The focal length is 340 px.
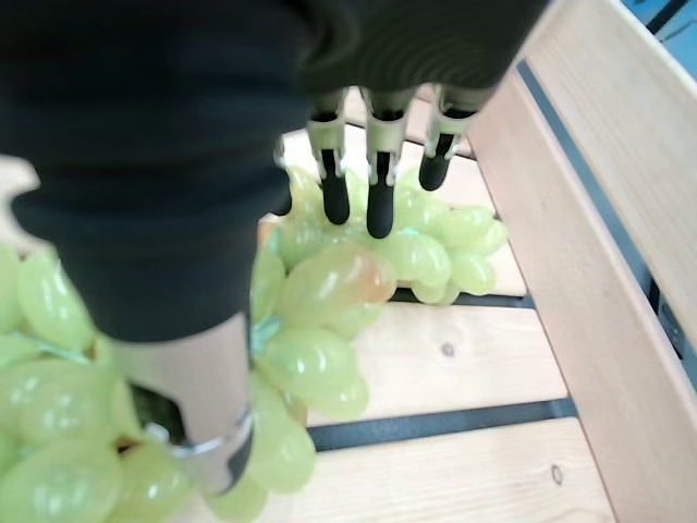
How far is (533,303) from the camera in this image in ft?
0.783

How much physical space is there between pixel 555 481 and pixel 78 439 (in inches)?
8.37

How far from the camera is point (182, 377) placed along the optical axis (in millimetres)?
65

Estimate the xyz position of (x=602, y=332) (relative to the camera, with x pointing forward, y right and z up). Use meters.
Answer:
(0.201, 0.158, -0.032)

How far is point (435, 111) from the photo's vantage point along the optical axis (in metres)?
0.117

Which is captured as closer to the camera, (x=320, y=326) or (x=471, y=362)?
(x=320, y=326)

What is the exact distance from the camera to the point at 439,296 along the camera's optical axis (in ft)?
0.639

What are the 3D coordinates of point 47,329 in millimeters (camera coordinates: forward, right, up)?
(117, -96, -17)

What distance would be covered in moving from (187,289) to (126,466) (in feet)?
0.265

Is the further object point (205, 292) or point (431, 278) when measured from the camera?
point (431, 278)

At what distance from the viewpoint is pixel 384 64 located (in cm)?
6.7

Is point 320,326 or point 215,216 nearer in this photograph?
point 215,216

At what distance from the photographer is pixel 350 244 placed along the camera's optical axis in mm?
141

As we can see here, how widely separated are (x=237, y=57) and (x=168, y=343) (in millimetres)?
46

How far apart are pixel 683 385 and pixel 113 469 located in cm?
24.2

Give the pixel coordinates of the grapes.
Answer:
(327, 282)

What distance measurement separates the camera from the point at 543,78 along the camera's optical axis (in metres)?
0.263

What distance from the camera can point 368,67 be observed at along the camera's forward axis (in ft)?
0.220
